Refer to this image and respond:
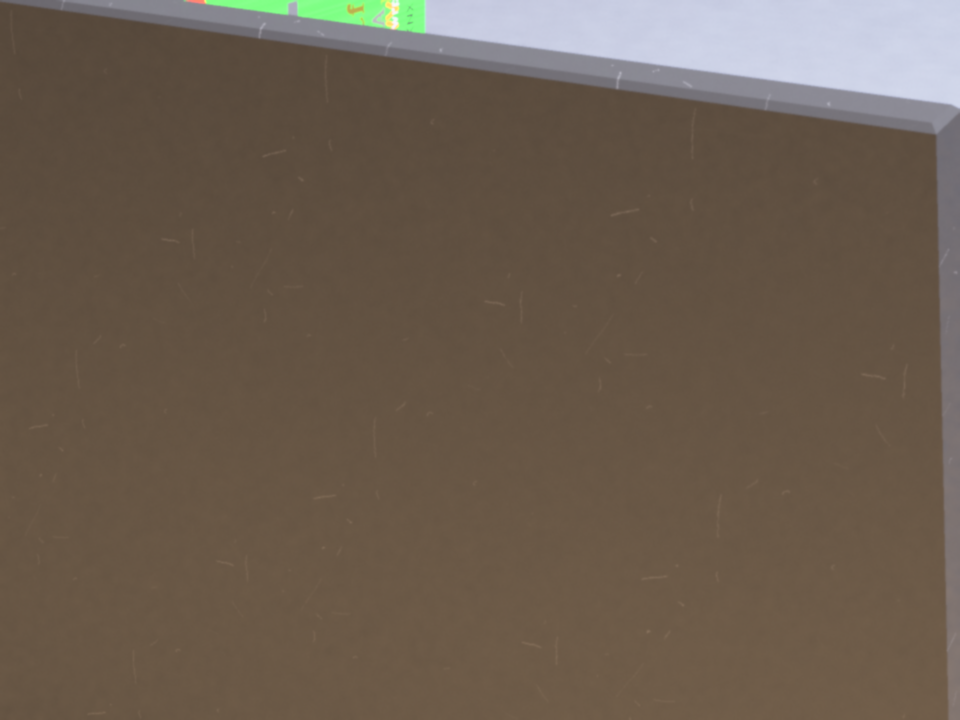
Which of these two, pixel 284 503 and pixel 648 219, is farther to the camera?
pixel 284 503

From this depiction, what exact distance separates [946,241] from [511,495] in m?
0.086

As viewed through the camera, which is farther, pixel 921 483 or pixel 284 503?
pixel 284 503

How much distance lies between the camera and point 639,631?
1.294 ft

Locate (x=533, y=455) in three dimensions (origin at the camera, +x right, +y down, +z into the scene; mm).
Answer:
(8, 14, 390)

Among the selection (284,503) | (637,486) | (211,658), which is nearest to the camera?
(637,486)

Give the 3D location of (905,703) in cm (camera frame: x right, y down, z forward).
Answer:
(5.9, 4.8, 37.4)

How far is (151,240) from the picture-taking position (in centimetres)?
41.2

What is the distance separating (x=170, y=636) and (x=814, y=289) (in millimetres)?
151

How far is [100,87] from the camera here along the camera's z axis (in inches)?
15.87

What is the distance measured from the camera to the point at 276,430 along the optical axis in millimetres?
416

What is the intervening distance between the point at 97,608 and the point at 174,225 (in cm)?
8.4

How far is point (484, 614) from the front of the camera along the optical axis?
41.0 cm

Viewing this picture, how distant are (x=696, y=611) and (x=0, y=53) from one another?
135 millimetres

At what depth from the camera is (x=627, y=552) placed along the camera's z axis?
1.275 feet

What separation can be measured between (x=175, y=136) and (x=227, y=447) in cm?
5.3

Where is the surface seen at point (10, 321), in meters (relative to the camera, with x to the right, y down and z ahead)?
(-0.076, -0.006, 0.439)

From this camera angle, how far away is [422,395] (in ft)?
1.300

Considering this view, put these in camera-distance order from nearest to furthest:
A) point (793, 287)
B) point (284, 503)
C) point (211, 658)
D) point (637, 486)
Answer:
point (793, 287) → point (637, 486) → point (284, 503) → point (211, 658)

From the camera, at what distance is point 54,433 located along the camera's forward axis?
44.5cm

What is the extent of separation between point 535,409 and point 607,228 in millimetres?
34

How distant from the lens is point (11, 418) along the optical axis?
450mm

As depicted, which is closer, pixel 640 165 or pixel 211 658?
pixel 640 165
